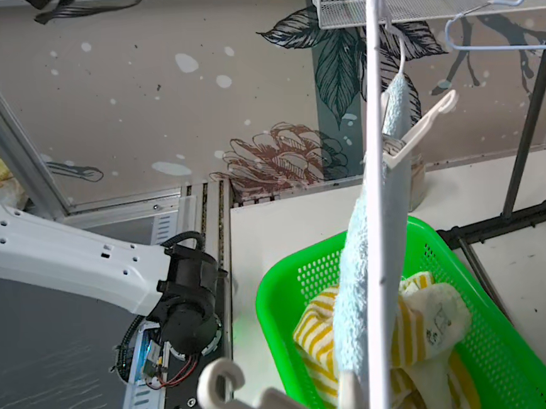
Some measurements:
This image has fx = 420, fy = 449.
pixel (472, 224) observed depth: 68 cm
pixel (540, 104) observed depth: 51 cm
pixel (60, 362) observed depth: 68 cm
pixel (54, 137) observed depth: 81 cm
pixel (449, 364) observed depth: 52 cm
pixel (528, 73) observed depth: 76 cm
